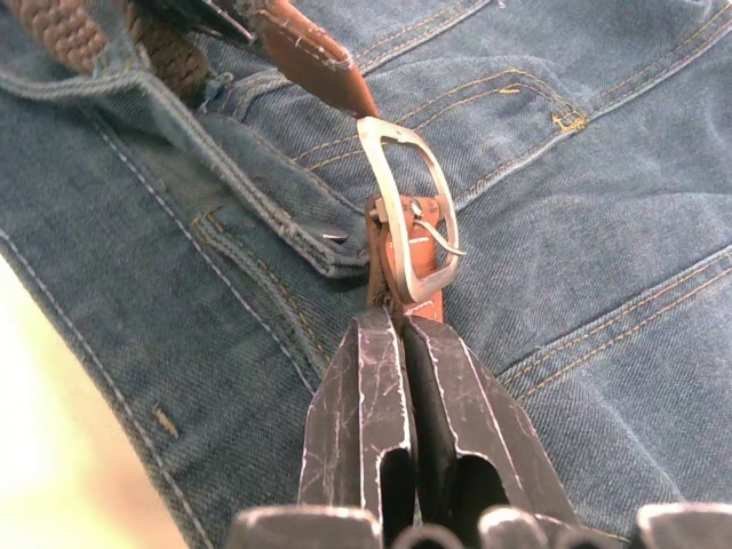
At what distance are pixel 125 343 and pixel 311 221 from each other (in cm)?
5.7

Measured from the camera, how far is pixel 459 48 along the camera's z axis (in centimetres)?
19.9

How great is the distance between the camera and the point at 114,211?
0.123 m

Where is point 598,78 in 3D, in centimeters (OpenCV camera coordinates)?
(10.9, -9.1, 20.7)

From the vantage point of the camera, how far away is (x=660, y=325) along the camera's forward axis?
156 millimetres

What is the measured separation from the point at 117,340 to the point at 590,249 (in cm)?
15.5

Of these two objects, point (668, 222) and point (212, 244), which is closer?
point (212, 244)

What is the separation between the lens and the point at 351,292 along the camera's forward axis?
12.2cm

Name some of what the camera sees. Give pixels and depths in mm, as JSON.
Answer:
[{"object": "buckle", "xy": [406, 207], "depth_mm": 104}]

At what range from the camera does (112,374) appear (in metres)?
0.105

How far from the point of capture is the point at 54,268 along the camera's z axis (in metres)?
0.114

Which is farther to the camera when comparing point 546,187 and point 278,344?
point 546,187

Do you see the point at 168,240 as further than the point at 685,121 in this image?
No

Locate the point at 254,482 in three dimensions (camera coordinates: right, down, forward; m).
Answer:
(-0.024, 0.046, 0.097)

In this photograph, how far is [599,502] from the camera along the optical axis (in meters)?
0.114

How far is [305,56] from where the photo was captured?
113 millimetres

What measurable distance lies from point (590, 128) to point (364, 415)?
0.184 meters

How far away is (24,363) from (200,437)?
2.05 inches
